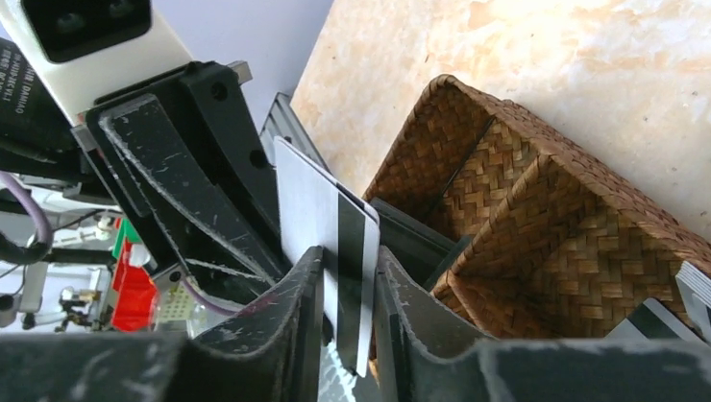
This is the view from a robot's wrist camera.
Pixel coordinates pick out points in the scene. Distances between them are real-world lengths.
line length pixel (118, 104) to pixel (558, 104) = 275 millimetres.
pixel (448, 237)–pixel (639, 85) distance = 176 millimetres.
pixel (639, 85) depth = 251 millimetres.
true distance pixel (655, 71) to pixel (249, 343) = 283 millimetres.
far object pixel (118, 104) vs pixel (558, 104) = Pixel (558, 104).
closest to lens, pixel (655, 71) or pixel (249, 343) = Pixel (249, 343).
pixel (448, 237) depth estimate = 358 millimetres.
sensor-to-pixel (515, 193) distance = 222 millimetres.
